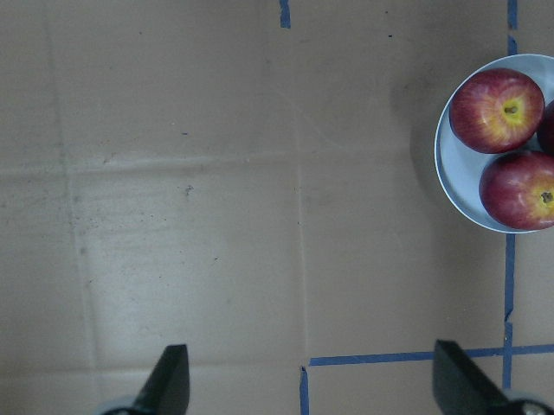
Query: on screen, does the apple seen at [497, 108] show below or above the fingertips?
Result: Above
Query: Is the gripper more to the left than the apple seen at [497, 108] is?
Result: Yes
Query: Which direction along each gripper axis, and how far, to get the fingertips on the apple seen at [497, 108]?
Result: 179 millimetres right, 126 millimetres up and 210 millimetres forward
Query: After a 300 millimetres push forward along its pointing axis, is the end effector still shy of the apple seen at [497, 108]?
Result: No
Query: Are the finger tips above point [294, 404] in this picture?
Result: Yes
